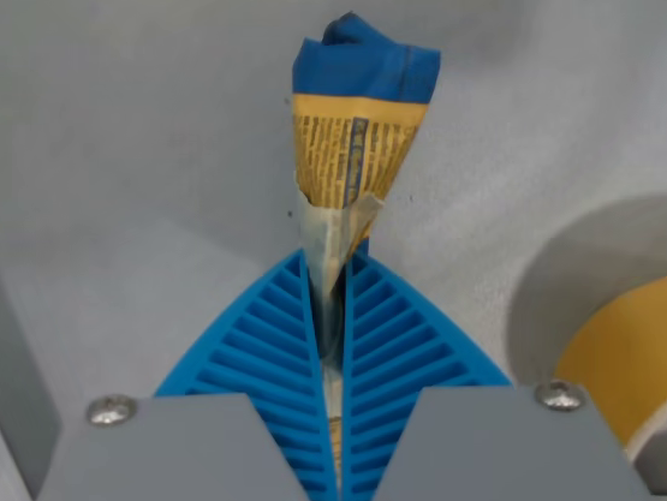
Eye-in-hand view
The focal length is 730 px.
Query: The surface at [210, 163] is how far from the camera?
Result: Approx. 20.4 centimeters
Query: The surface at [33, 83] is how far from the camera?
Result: Approx. 19.5 centimeters
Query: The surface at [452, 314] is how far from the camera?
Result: Approx. 22.1 centimeters
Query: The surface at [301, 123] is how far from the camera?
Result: Approx. 15.9 centimeters
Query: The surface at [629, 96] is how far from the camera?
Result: Approx. 19.9 centimeters
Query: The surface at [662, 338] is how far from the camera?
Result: Approx. 19.4 centimeters
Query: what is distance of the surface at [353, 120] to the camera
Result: Approx. 15.3 centimeters
